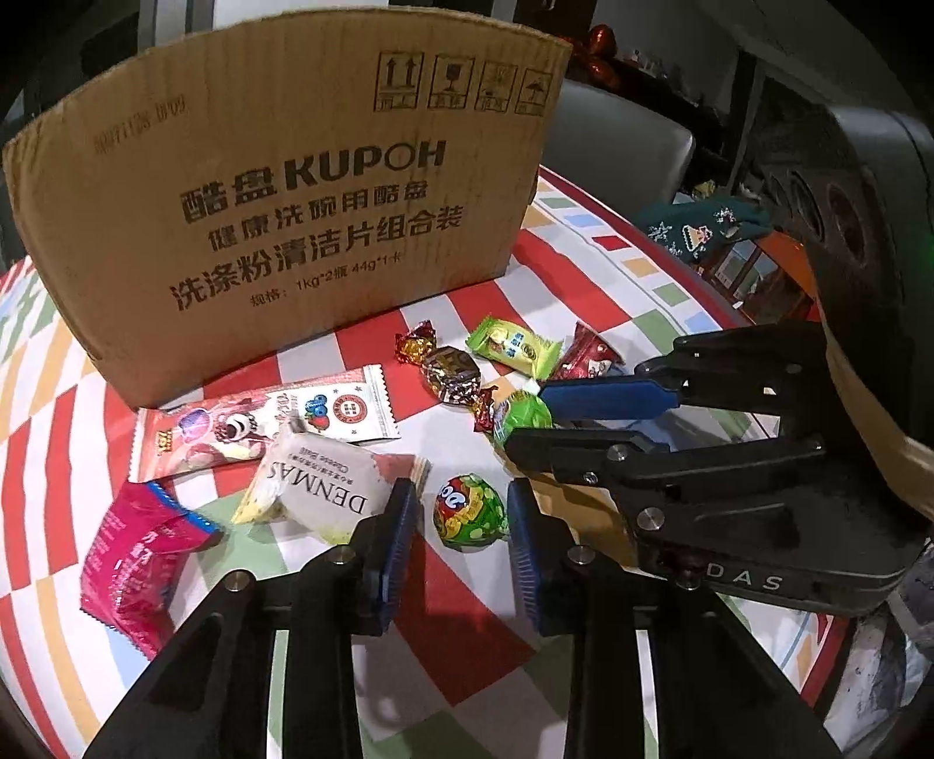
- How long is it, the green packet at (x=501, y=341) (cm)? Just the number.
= 4.4
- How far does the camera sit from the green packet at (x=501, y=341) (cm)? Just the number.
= 17.3
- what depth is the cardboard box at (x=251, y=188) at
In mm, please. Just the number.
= 91
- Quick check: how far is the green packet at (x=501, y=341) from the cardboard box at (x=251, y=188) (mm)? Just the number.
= 130
